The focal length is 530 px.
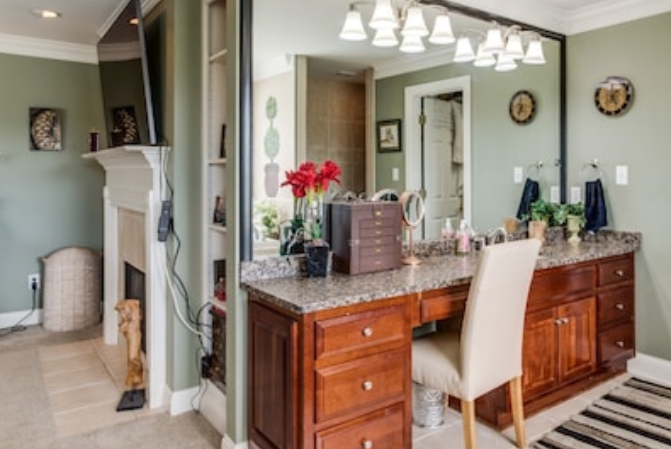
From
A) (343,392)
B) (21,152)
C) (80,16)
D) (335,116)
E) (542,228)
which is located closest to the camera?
(343,392)

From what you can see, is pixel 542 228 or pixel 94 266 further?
pixel 94 266

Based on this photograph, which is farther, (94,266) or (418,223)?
(94,266)

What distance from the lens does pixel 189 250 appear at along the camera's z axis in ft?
10.1

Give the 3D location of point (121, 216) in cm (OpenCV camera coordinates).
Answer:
(-145, -7, 395)

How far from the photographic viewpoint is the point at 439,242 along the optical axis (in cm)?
298

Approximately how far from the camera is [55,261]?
4826 millimetres

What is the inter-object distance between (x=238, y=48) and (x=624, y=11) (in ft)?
7.97

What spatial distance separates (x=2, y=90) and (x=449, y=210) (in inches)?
152

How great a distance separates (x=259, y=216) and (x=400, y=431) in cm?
107

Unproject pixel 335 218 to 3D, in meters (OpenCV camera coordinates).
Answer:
(0.01, -0.03, 2.49)

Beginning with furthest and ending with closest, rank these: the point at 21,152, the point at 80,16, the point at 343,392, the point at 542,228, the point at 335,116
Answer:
the point at 21,152 → the point at 80,16 → the point at 542,228 → the point at 335,116 → the point at 343,392

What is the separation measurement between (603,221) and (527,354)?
3.98 ft

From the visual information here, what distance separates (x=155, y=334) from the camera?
3.13 metres

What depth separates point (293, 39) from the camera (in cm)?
249

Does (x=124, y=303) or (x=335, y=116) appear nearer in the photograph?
(x=335, y=116)

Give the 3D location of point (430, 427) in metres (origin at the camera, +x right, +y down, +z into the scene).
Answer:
(0.49, 1.01, 2.71)

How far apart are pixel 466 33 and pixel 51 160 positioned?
149 inches

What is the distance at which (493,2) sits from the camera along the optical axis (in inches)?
120

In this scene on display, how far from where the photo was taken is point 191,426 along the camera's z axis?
2961 millimetres

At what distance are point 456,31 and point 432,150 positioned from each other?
715mm

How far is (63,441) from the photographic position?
287 cm

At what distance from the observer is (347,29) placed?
2485 mm
